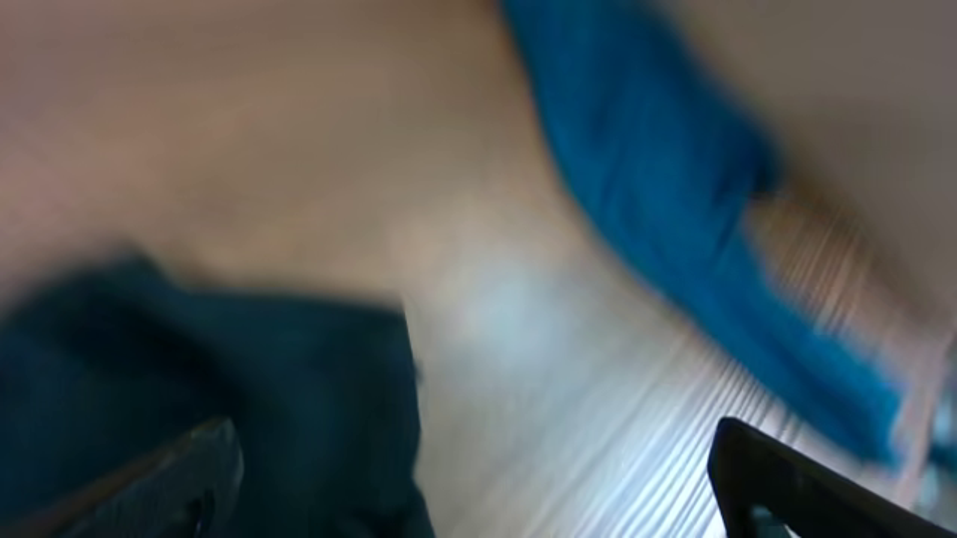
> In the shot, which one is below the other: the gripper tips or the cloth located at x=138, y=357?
The gripper tips
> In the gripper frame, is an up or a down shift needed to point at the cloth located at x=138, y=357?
Down
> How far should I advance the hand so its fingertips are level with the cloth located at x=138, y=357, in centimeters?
13.5 cm
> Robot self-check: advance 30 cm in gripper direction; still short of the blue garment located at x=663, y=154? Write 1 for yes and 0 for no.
1
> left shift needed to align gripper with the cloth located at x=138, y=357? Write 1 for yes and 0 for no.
1
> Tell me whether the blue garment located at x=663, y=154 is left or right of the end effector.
Right
